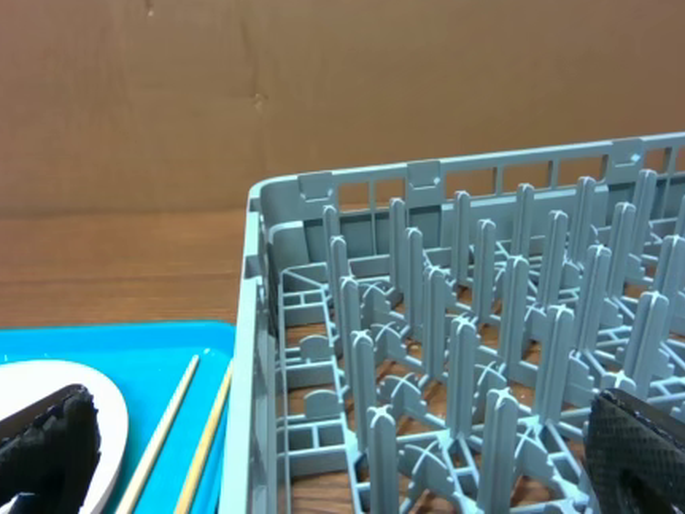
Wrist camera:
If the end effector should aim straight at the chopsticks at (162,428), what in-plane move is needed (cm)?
left 11.3 centimetres / down 18.0 centimetres
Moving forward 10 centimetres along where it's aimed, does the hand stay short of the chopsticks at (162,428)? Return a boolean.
true
